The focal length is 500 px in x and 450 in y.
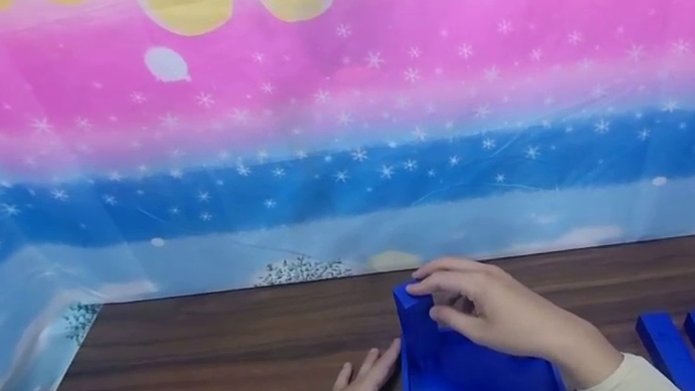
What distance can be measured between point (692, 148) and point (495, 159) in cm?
24.1

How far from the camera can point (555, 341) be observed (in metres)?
0.398

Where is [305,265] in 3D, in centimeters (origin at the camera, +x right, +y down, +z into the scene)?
(-5.4, 10.3, 68.5)

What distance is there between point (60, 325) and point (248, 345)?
281 millimetres

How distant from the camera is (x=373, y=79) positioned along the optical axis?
1.729 ft

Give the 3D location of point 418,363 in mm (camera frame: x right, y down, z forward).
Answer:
(80, 206, 555)

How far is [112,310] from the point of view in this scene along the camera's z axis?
2.409 feet

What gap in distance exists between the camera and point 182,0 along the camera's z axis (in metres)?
0.471

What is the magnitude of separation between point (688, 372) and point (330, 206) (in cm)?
43.7

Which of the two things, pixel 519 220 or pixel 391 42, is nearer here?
pixel 391 42

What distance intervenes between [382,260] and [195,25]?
1.263 feet

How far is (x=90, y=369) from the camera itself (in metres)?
0.652

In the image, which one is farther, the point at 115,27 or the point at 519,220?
the point at 519,220

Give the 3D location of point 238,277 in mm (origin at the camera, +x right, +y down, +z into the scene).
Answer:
(-143, 122, 702)

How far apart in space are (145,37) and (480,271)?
1.284ft

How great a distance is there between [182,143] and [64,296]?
337 mm

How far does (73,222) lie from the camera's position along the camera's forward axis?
0.645m

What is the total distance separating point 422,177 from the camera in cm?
59.7

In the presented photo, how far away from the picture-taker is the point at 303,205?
2.055 feet

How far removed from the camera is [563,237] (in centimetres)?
65.4
